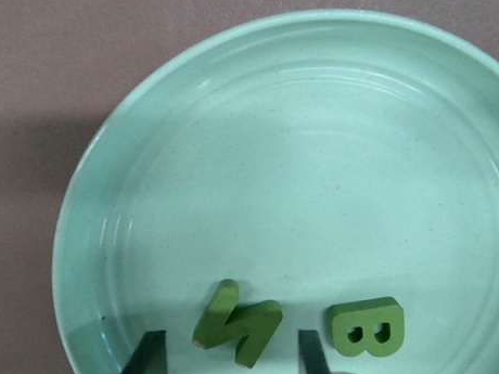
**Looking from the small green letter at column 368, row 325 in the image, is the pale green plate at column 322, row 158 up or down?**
Up

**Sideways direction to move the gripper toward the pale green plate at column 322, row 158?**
Right

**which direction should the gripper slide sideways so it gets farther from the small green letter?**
Left

